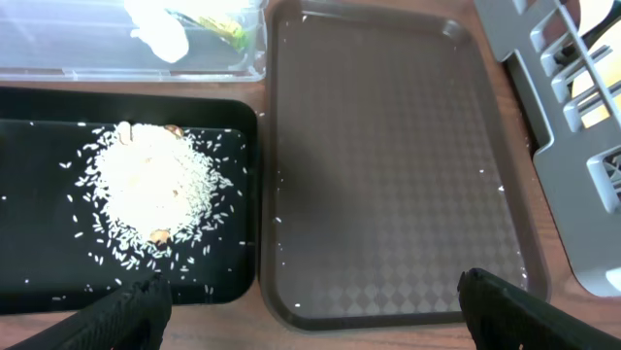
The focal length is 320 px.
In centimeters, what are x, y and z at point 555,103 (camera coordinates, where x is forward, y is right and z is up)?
(38.1, 29.7, 8.8)

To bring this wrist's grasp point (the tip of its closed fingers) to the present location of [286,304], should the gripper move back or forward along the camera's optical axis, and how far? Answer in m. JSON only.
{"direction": "forward", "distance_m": 0.187}

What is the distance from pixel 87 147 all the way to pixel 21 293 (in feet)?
0.436

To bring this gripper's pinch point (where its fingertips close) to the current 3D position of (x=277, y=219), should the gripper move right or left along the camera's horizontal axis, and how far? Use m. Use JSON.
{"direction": "left", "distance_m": 0.034}

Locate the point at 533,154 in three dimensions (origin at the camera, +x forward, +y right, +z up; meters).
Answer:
(0.409, 0.288, 0.028)

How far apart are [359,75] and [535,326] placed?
37.6cm

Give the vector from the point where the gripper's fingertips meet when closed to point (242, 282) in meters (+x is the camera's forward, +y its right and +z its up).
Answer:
(0.187, -0.063, -0.062)

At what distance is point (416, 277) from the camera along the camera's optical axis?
12.34 inches

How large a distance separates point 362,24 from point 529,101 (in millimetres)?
251

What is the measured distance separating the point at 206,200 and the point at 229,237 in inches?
1.69

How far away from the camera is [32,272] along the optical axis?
0.255m

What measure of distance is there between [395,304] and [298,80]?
27.1 cm

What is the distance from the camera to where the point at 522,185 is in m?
0.375

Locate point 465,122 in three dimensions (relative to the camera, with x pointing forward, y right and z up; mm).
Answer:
(405, 197, 69)

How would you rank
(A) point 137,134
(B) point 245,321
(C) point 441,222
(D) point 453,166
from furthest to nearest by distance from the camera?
(D) point 453,166
(C) point 441,222
(A) point 137,134
(B) point 245,321

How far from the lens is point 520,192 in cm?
37.1

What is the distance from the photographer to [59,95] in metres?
0.287

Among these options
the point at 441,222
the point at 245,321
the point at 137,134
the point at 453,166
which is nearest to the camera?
the point at 245,321

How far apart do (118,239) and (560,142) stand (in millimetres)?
492

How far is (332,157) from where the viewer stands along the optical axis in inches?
13.76

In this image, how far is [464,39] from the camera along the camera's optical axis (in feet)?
1.515

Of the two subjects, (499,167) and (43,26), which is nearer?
(43,26)

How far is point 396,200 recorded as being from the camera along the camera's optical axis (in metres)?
0.343

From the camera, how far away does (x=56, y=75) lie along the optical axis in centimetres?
32.7

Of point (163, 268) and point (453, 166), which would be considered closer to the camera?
point (163, 268)

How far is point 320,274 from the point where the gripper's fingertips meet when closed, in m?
0.211
